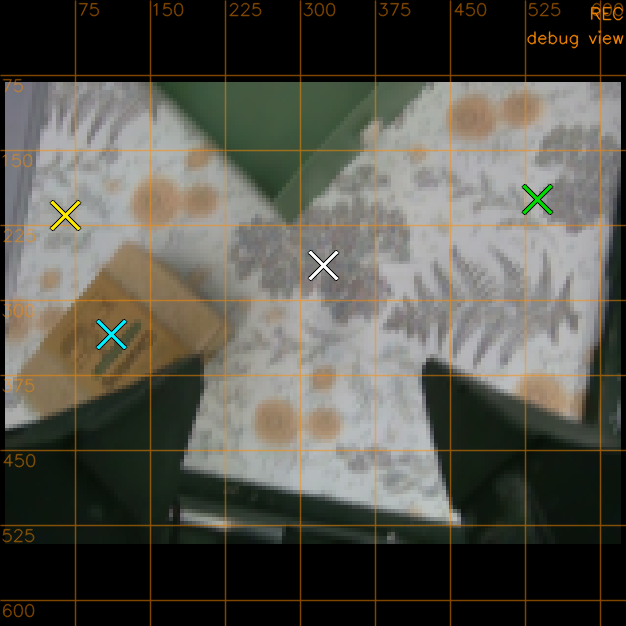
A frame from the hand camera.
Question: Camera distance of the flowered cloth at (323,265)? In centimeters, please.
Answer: approx. 31.6 cm

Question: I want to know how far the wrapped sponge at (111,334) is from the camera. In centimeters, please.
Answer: approx. 27.3 cm

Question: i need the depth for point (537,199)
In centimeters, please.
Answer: approx. 30.4 cm

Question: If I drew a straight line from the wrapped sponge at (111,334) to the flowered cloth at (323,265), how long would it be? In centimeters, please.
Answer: approx. 17.1 cm

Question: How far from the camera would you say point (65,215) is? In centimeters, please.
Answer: approx. 33.6 cm

